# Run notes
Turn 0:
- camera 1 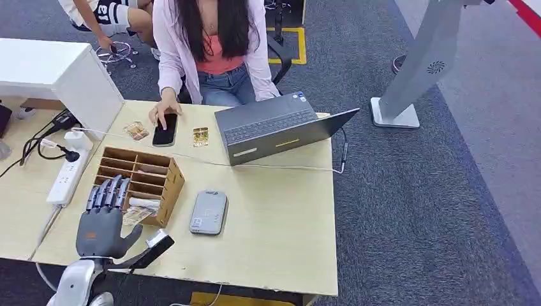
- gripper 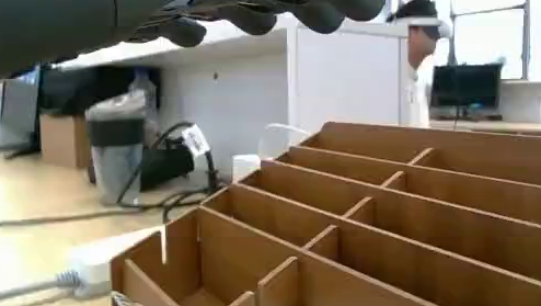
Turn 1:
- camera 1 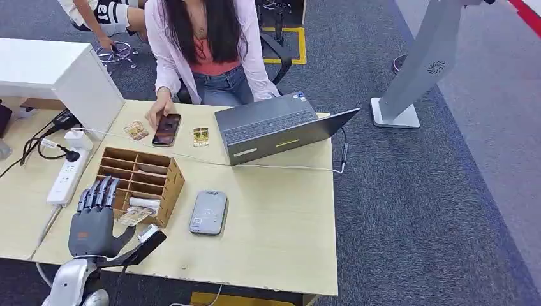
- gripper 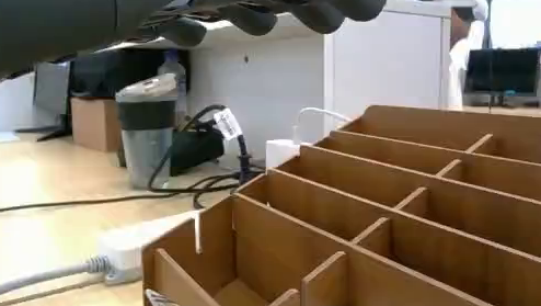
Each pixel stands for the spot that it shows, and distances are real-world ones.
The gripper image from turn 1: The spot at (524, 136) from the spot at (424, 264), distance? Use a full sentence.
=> Between the spot at (524, 136) and the spot at (424, 264), the distance is 0.097m.
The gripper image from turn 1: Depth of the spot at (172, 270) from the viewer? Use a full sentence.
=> Measured from the camera, the spot at (172, 270) is 0.216m away.
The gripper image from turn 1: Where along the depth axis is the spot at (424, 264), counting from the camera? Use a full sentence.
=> The z-distance from the camera to the spot at (424, 264) is 0.178m.
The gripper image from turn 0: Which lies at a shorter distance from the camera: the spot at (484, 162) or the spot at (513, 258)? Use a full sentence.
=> Between the spot at (484, 162) and the spot at (513, 258), the one more in the foreground is the spot at (513, 258).
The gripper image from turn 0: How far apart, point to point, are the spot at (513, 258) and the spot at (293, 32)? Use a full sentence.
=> The estimated distance from the spot at (293, 32) to the spot at (513, 258) is 0.389m.
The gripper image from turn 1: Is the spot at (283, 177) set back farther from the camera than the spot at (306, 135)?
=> No
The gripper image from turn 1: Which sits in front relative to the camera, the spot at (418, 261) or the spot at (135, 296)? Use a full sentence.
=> Between the spot at (135, 296) and the spot at (418, 261), the nearer to the camera turns out to be the spot at (418, 261).
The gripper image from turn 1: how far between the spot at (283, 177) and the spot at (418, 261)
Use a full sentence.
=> The spot at (283, 177) and the spot at (418, 261) sit about 0.092m from each other.
